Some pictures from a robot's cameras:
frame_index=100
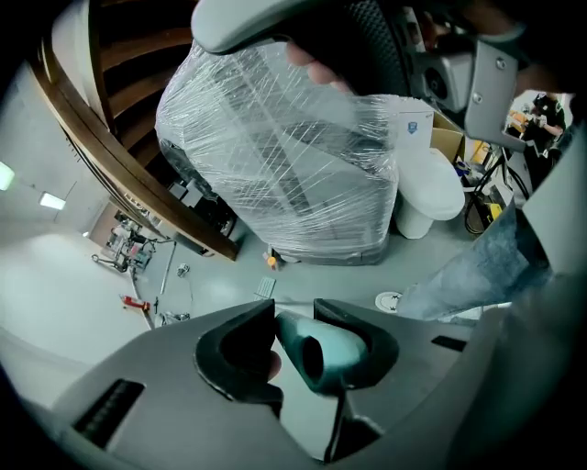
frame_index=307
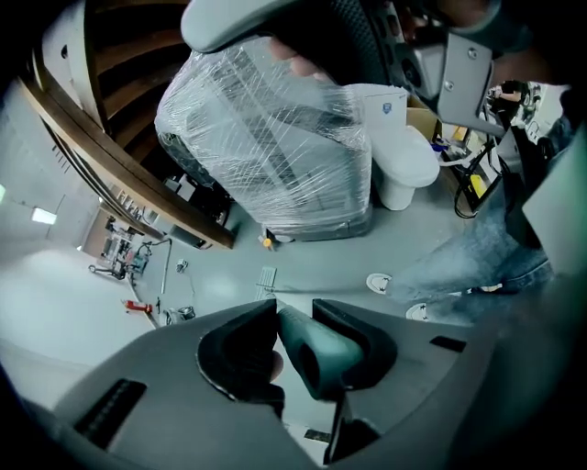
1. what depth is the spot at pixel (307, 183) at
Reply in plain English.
Approximately 573 millimetres.
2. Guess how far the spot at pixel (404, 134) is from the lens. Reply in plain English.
The spot at pixel (404, 134) sits about 630 millimetres away.
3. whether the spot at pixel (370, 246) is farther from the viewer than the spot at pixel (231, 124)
yes
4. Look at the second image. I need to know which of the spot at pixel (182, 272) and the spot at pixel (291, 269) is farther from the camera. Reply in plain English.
The farther one is the spot at pixel (182, 272).
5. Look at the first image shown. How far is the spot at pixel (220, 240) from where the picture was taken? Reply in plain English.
1196 millimetres.
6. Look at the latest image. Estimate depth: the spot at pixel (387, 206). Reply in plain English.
That's 994 millimetres.
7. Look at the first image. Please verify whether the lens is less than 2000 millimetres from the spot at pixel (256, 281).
yes
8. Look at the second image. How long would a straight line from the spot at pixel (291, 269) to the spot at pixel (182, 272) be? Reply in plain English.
Approximately 1610 millimetres.
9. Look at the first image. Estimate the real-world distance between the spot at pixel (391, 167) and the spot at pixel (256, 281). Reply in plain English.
~1199 millimetres
